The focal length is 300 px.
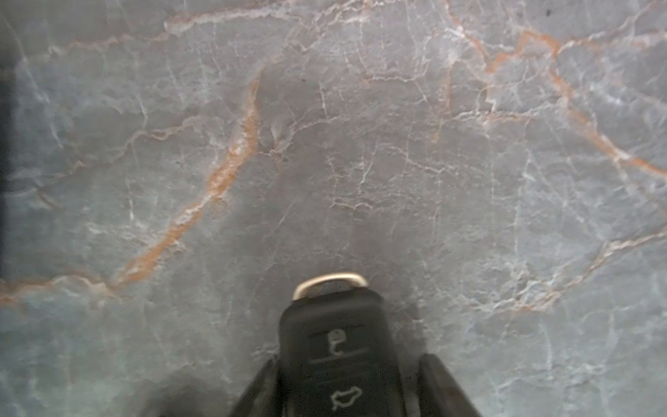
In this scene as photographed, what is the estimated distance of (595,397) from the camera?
8.7 centimetres

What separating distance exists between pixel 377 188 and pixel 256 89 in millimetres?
51

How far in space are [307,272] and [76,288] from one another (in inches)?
2.98

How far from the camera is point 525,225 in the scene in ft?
0.30

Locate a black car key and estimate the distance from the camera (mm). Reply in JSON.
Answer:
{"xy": [340, 383], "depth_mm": 80}

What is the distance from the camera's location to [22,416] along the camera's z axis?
0.10m

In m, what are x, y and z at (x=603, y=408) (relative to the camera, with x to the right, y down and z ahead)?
(0.083, 0.058, 0.087)

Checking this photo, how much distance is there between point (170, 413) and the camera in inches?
3.83

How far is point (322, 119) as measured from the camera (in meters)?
0.10

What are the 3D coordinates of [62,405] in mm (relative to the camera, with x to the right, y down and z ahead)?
(-86, 59, 101)

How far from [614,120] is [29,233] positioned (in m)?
0.20

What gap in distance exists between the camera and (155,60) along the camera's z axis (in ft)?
0.34

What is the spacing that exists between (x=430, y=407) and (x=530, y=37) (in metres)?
0.11

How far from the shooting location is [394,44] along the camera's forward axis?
0.10 m

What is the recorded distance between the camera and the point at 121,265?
10.1 cm

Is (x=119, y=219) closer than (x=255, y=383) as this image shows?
No
